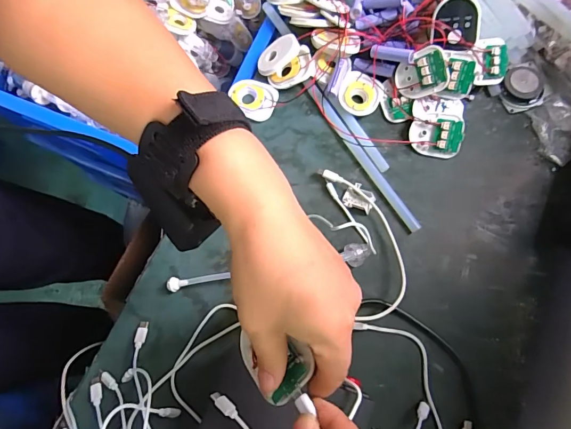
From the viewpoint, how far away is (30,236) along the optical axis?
629mm

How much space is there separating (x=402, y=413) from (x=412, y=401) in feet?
0.050

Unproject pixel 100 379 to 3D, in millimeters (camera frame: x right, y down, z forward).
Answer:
(-181, 161, 391)

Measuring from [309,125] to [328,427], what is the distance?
1.127 ft

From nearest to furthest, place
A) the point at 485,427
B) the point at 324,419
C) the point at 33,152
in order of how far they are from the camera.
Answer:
1. the point at 324,419
2. the point at 485,427
3. the point at 33,152

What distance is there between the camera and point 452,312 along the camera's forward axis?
41.0cm

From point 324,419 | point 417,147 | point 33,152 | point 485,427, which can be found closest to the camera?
point 324,419

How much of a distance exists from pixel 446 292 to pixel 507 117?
0.226m

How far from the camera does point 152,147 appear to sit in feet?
0.714

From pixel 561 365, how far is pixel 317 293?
1.079ft

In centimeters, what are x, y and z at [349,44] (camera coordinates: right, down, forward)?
(7.7, -20.5, 47.3)

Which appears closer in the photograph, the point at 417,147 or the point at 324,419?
the point at 324,419

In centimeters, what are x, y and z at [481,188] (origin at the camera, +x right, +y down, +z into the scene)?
(22.3, -3.0, 44.2)

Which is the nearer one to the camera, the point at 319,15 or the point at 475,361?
the point at 475,361

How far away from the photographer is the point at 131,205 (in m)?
1.016

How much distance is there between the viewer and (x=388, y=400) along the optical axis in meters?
0.390

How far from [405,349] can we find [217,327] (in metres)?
0.194

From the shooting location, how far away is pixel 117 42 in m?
0.208

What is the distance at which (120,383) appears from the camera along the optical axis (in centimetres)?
38.6

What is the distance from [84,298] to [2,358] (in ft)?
1.809

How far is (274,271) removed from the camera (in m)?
0.203

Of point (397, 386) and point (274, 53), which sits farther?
point (274, 53)

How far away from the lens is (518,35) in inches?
18.27
